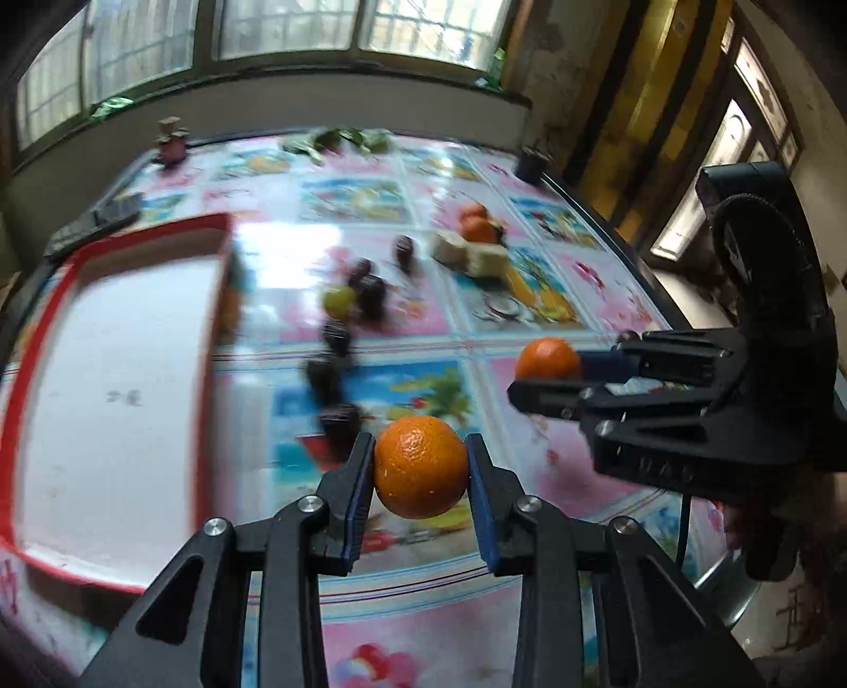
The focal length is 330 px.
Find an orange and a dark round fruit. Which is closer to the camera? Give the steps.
Orange: at (422, 474), depth ≈ 9.8 cm
Dark round fruit: at (342, 419), depth ≈ 16.7 cm
Depths: 9.8 < 16.7
Closer to the camera: orange
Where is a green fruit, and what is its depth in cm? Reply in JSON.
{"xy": [339, 297], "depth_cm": 21.6}
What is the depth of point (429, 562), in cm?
14.2
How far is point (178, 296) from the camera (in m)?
0.207
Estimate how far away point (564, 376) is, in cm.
16.1
